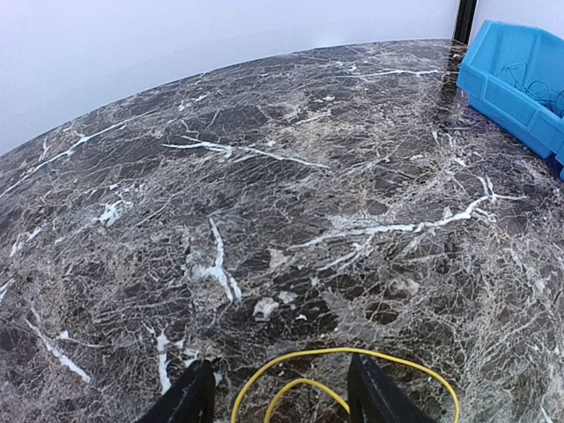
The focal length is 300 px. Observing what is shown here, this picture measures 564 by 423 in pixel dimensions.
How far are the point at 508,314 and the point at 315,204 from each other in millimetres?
162

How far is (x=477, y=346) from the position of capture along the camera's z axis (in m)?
0.142

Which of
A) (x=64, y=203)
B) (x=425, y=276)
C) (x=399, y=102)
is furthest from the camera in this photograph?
(x=399, y=102)

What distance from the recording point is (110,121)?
0.345 meters

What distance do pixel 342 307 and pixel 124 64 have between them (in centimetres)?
44.3

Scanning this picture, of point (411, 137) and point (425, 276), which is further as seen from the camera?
point (411, 137)

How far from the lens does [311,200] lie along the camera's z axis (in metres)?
0.229

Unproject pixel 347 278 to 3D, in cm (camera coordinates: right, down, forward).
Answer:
(4.6, 4.1, 18.4)

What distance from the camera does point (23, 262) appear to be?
206 millimetres

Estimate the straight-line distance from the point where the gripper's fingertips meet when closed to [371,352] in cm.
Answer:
8.0

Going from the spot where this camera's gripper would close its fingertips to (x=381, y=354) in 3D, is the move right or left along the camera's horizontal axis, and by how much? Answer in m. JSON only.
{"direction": "right", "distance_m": 0.056}

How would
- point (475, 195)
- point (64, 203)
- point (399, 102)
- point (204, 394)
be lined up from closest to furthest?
point (204, 394)
point (475, 195)
point (64, 203)
point (399, 102)

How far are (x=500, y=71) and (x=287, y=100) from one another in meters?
0.305

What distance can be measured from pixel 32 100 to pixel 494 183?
612 mm

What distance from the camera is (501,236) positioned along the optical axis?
191 mm

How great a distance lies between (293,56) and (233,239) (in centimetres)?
34.9

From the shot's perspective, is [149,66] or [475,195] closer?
[475,195]

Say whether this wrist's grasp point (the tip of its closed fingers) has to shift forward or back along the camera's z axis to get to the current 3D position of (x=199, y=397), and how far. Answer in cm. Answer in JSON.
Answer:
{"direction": "back", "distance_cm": 2.0}

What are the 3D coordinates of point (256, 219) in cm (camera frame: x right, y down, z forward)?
(-1.4, 0.5, 22.0)

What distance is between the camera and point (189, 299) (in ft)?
0.594

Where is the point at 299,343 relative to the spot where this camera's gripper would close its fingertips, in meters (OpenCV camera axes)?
(0.011, 0.019, 0.067)

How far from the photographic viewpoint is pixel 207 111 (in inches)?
13.05

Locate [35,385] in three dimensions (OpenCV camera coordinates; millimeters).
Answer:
(-163, 117, 137)

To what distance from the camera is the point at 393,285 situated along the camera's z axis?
0.177m

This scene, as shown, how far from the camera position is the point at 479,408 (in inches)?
4.63

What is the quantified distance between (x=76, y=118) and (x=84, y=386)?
0.384 m
